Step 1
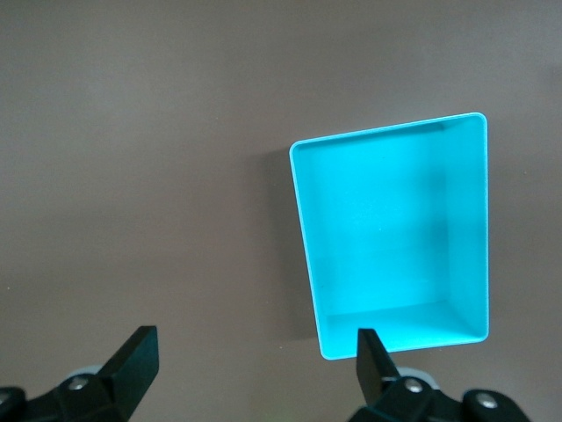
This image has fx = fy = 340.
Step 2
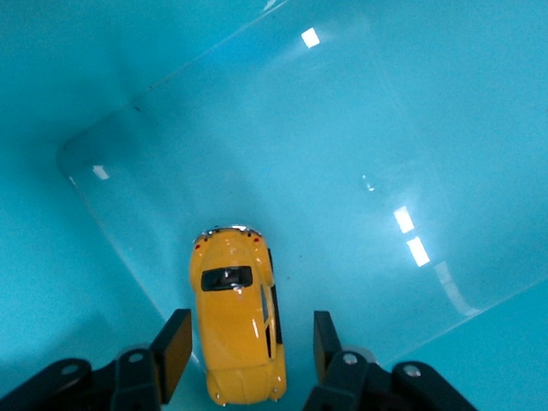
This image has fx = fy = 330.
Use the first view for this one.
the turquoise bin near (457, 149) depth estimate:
48.4 cm.
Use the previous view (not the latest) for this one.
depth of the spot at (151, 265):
57.6 cm.
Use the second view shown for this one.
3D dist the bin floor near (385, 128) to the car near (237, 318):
13.2 cm.
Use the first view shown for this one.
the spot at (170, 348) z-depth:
61.5 cm.
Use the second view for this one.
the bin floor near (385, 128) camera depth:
18.9 cm.
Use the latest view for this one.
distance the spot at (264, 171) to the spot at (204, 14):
8.4 cm.
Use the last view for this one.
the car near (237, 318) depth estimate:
16.7 cm.
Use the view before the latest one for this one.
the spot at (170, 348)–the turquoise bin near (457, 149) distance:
58.0 cm.
